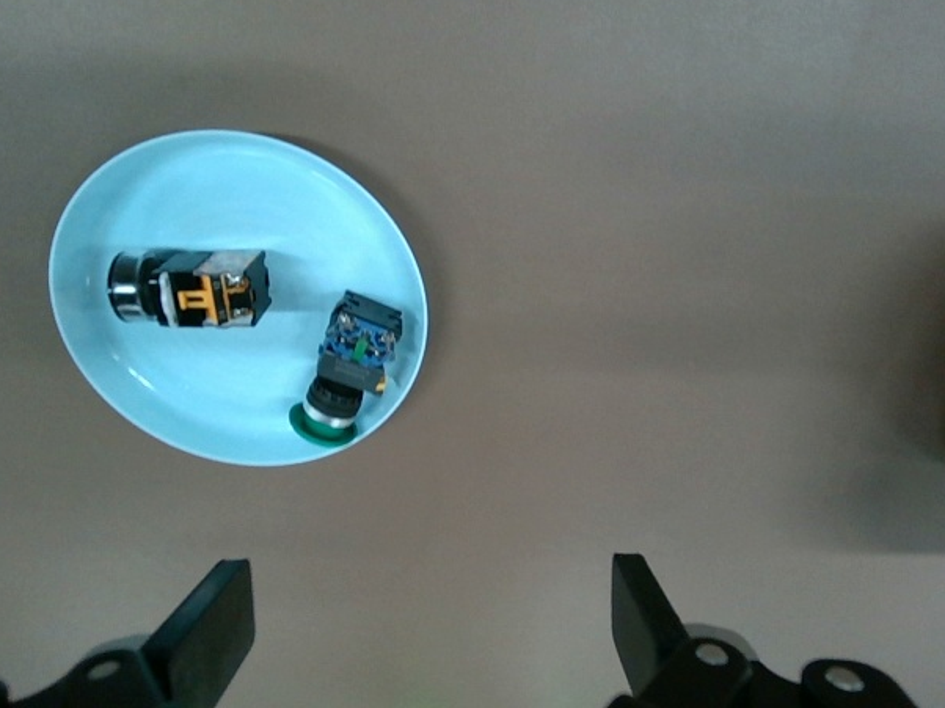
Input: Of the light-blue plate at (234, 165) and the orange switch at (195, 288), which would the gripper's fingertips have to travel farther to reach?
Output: the light-blue plate
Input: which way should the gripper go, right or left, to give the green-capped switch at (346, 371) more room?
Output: right
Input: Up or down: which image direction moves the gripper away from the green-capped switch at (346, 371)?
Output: down
